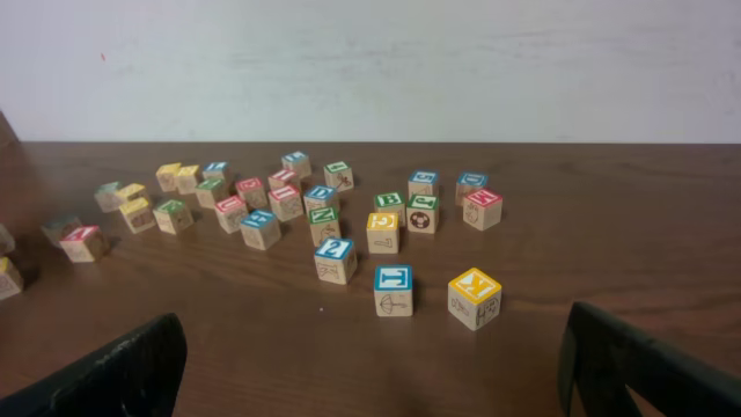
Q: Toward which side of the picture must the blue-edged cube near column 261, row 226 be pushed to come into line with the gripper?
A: right
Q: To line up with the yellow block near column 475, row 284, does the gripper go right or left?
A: right
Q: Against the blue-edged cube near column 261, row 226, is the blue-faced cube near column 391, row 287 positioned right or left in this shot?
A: right
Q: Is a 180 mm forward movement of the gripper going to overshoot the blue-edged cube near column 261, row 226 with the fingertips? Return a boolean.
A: false
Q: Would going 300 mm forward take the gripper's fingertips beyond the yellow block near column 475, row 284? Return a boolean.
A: true
